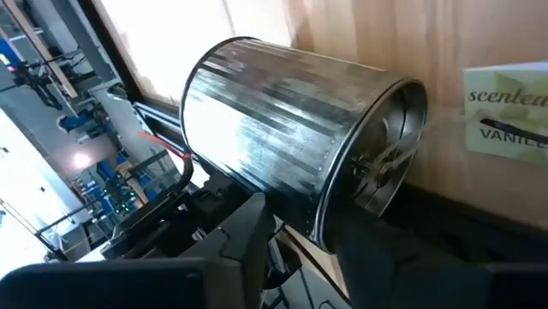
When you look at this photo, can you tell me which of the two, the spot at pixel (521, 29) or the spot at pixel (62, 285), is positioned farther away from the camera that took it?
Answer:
the spot at pixel (521, 29)
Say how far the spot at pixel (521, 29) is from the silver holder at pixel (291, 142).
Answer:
around 8.8 cm
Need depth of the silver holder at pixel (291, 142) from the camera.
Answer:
around 8.9 cm
